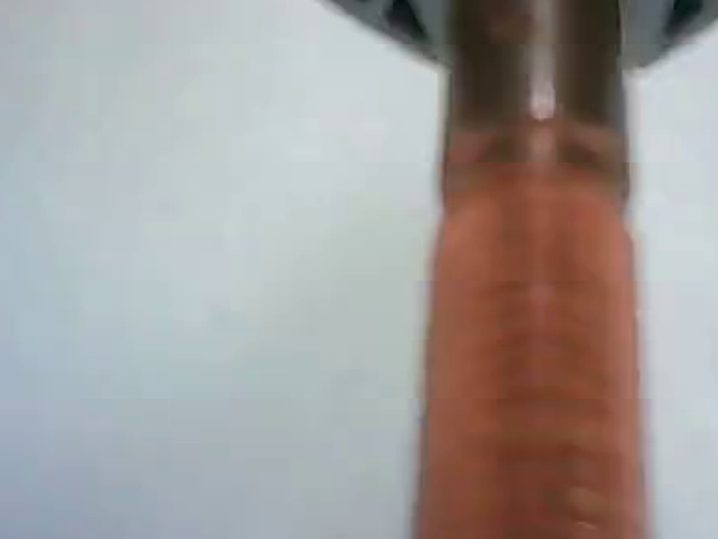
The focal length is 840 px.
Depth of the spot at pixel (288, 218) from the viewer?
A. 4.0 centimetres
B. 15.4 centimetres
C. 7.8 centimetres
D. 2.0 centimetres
B. 15.4 centimetres
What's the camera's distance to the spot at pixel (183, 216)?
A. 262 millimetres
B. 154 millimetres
B. 154 millimetres
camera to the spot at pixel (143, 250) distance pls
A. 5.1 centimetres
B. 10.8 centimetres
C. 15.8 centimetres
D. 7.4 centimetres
C. 15.8 centimetres
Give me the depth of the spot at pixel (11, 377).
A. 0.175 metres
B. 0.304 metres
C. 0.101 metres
A. 0.175 metres
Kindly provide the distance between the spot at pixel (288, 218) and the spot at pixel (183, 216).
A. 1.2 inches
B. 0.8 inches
B. 0.8 inches
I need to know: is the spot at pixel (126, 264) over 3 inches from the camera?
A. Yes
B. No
A. Yes
